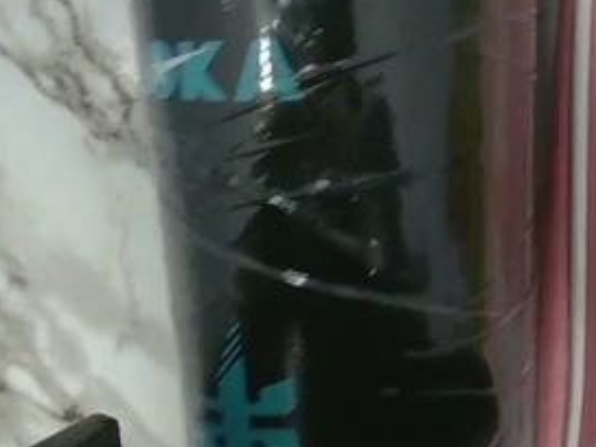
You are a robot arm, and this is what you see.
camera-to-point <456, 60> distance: 0.121 meters
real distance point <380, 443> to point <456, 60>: 0.058 meters
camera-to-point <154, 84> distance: 0.131 meters
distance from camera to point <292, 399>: 0.129 meters
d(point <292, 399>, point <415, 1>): 0.059 meters
